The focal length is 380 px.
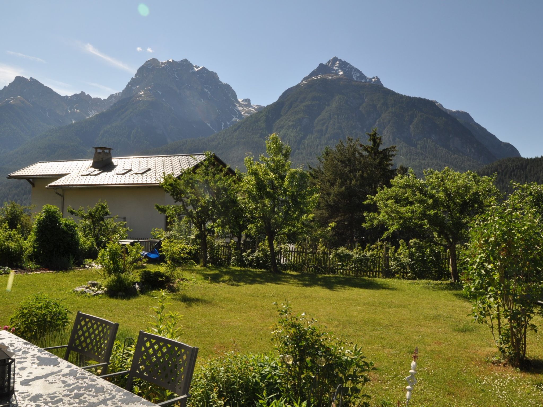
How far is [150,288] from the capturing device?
11266mm

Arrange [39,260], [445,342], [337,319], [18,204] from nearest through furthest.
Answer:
[445,342] < [337,319] < [39,260] < [18,204]

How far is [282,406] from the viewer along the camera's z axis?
9.27 feet

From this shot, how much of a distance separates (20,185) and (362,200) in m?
75.1

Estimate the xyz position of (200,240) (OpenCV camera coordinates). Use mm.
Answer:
(-3421, 1765, 18328)

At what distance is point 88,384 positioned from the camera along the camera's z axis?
2600 millimetres

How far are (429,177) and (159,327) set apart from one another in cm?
1152

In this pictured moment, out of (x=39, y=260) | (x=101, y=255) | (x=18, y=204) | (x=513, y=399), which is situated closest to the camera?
(x=513, y=399)

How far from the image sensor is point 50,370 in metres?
2.83

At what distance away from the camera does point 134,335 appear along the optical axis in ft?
19.6

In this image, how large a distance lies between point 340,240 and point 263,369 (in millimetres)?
29180

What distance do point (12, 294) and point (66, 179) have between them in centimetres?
1958

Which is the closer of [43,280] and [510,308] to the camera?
[510,308]

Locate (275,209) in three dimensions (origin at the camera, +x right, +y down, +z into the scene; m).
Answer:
(0.16, 0.25, 16.80)

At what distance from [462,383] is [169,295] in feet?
25.3

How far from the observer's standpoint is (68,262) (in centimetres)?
1480

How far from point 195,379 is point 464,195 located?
37.9 ft

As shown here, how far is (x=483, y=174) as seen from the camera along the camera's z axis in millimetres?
49594

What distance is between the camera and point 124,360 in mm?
4188

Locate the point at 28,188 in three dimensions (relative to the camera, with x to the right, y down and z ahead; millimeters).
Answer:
(-48036, -2906, 75312)

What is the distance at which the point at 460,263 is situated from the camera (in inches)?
253

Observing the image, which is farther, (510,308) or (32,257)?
(32,257)

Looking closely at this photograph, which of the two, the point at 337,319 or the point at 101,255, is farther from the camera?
the point at 101,255
